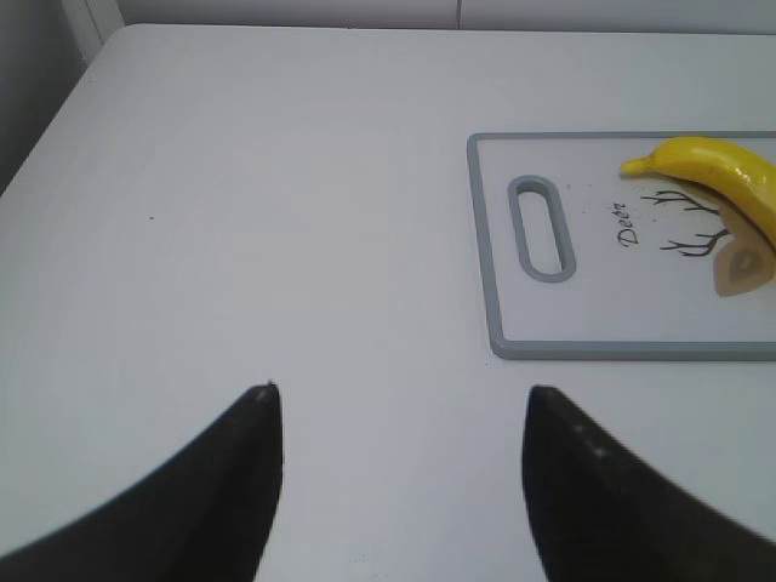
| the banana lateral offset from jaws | 24.5 centimeters right |
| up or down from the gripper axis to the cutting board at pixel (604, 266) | down |
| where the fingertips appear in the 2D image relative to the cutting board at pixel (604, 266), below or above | below |
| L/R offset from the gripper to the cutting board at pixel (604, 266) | 15.0 centimeters right |
